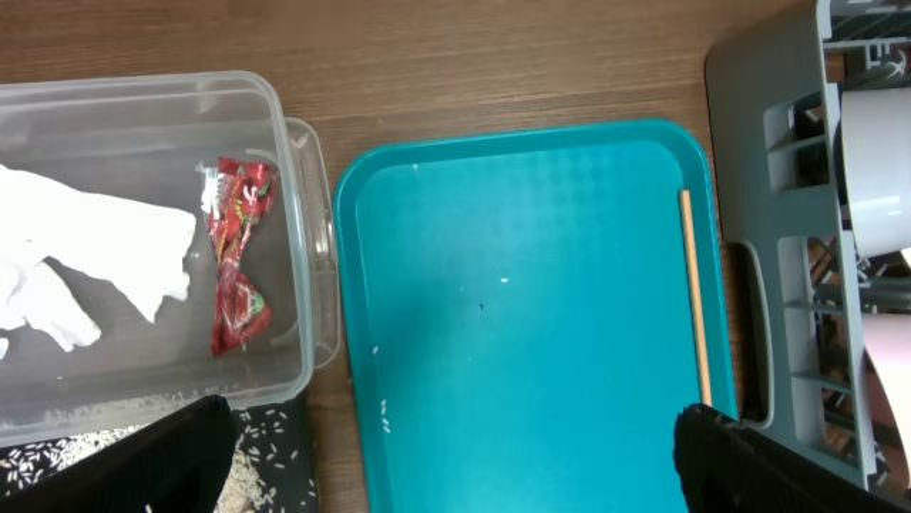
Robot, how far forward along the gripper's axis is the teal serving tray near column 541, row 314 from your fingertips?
Approx. 24.4 cm
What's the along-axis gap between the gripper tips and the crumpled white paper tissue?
Approx. 20.3 cm
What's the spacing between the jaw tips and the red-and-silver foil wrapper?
Approx. 25.8 cm
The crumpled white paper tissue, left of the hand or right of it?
Left
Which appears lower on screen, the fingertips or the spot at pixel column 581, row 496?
The spot at pixel column 581, row 496
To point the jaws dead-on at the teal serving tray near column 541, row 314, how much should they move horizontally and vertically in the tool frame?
6.8 cm to the right / 13.3 cm down
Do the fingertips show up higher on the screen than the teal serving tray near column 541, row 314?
No
